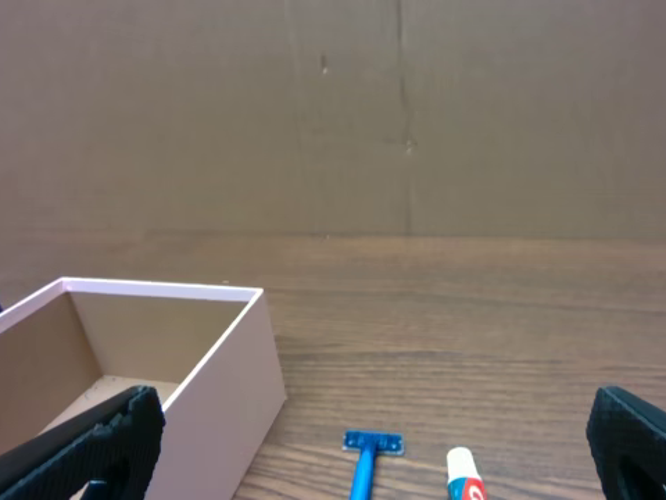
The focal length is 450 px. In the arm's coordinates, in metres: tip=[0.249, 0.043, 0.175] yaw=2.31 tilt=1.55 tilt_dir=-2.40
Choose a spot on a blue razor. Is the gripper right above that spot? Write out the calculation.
Blue razor: pixel (375, 443)
Going straight down, the gripper lands: below the image
Offset right in the image ≈ -0.011 m
Offset up in the image ≈ 0.152 m
Image right, in the arm's axes = (cos(yaw), sin(yaw)) = (cos(2.31), sin(2.31)) = (-0.674, 0.739)
Image up, in the arm's axes = (-sin(yaw), cos(yaw)) = (-0.739, -0.674)
Move = offset right * image right + offset up * image up = -0.011 * (-0.674, 0.739) + 0.152 * (-0.739, -0.674) = (-0.105, -0.111) m
Goal = tip + move = (0.249, 0.043) + (-0.105, -0.111) = (0.144, -0.068) m
Length of the move = sqrt((-0.105)^2 + (-0.111)^2) = 0.153 m
Lined up (within 0.02 m)? 0.153 >= 0.02, so no
